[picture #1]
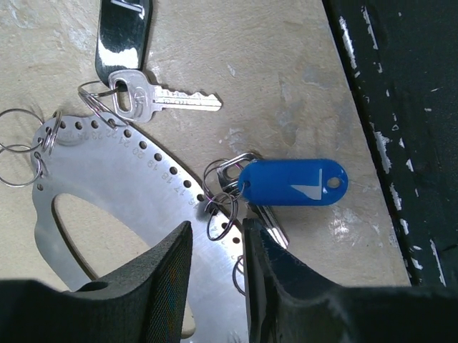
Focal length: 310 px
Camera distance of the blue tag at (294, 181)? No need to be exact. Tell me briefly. Close to 5 inches.
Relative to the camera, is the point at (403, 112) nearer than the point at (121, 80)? yes
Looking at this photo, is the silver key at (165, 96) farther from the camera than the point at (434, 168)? yes
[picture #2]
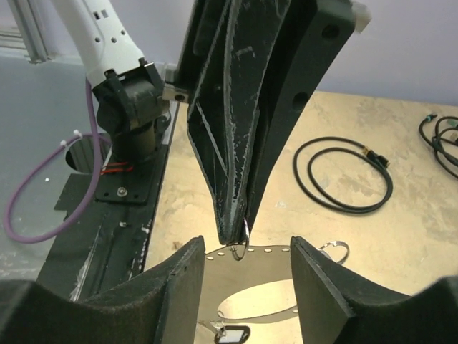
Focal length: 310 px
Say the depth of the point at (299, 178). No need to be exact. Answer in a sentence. It's 20 inches away.
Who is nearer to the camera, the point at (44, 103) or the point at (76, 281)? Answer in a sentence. The point at (76, 281) sits closer.
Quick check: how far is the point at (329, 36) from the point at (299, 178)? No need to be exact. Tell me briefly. About 15 inches.
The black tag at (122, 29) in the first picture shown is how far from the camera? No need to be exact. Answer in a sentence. I'd say 5 inches.
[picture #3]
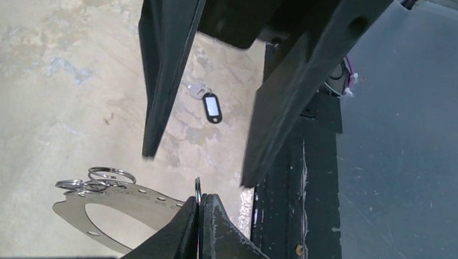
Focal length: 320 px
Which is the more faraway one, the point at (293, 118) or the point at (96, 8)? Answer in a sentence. The point at (96, 8) is more distant.
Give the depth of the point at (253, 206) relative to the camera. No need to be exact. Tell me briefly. Roughly 15 inches from the viewpoint.
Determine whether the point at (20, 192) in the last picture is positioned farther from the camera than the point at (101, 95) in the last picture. no
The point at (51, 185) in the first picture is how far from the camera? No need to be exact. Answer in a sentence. It's roughly 7 inches from the lens.
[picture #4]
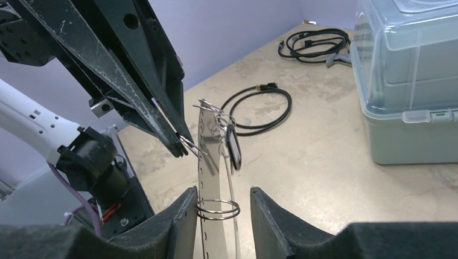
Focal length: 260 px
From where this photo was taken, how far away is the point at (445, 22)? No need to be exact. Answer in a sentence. It's about 10 inches away.
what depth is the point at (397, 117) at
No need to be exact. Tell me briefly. 12 inches or so.
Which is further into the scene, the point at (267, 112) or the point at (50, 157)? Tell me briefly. The point at (267, 112).
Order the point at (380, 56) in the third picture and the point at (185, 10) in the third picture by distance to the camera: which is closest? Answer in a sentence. The point at (185, 10) in the third picture is closest.
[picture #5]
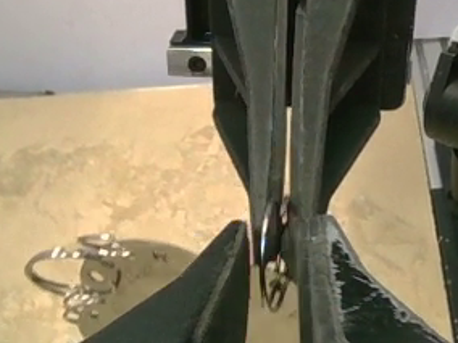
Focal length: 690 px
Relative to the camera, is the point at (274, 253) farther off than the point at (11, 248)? no
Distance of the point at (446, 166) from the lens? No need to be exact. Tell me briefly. 24 inches from the camera.
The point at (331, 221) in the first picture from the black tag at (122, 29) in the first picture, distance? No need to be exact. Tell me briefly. 5 inches or so.
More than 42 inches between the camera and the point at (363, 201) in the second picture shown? no
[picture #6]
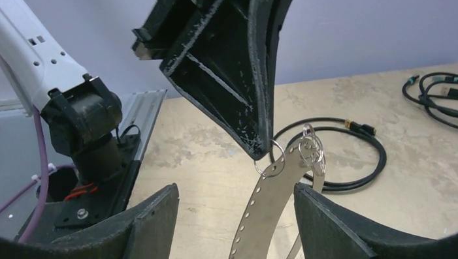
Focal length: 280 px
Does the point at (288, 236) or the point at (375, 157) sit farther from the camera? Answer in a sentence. I think the point at (375, 157).
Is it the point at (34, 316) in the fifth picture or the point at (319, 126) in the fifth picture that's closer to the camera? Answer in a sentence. The nearer one is the point at (319, 126) in the fifth picture.
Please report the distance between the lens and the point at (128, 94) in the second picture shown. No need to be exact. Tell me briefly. 15 inches from the camera.
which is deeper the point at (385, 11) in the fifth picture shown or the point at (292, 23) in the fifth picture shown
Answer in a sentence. The point at (385, 11) in the fifth picture shown lies farther out.
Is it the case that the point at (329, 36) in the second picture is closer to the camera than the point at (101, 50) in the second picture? yes
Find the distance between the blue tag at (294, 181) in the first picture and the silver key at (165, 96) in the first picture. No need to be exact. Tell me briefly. 3 inches or so.
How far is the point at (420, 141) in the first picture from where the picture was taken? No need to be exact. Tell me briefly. Roughly 5 inches from the viewpoint.
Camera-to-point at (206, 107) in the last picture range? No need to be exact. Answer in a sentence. I'd estimate 7 inches.
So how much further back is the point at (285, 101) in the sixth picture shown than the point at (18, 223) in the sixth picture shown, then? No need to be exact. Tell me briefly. Just about 8 inches.
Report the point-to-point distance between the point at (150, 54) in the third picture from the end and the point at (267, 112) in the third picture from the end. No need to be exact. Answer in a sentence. The distance is about 18 inches.
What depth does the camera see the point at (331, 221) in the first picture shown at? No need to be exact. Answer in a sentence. The depth is 6 inches.
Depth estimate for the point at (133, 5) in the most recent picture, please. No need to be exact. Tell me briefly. Around 23 inches.
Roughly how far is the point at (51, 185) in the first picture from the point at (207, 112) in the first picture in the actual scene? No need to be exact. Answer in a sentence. I get 4 inches.
